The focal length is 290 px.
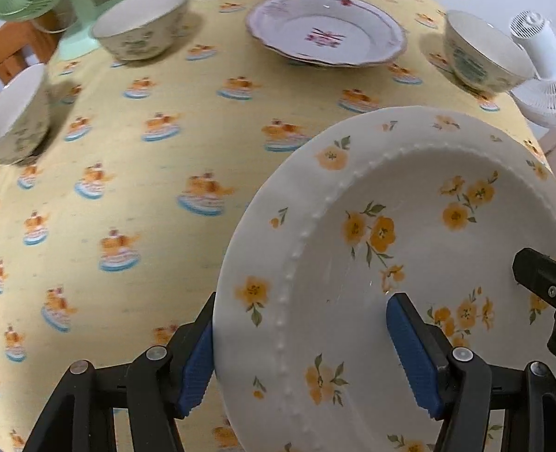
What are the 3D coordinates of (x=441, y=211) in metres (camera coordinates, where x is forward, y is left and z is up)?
(0.123, -0.079, 0.007)

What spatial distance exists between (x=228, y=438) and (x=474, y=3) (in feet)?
2.73

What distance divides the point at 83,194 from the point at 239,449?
0.790ft

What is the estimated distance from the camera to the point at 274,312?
3.70 inches

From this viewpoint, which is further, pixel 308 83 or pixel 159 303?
pixel 308 83

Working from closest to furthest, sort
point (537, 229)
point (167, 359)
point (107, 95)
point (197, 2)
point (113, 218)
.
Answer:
point (167, 359), point (537, 229), point (113, 218), point (107, 95), point (197, 2)

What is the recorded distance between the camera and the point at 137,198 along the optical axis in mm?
214

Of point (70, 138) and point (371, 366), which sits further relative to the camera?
point (70, 138)

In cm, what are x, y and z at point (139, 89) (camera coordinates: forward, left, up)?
(26.0, 15.4, 14.5)

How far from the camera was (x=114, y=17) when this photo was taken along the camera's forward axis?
0.24 m

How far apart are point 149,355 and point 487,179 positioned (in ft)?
0.53

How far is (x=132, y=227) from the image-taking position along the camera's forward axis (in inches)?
8.07

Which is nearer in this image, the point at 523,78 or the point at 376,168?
the point at 376,168

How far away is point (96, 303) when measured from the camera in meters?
0.18

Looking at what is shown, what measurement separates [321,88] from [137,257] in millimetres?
222

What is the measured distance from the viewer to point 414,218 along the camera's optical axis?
12.3 cm

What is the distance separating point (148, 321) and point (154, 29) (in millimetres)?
266

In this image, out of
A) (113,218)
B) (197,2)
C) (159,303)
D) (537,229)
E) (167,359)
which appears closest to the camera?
(167,359)

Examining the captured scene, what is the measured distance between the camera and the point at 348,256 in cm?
11.6

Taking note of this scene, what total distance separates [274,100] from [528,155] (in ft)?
0.69

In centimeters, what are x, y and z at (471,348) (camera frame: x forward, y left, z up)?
(10.7, -9.3, -6.2)

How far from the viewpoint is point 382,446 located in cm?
8.8

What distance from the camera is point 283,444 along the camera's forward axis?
3.07 inches
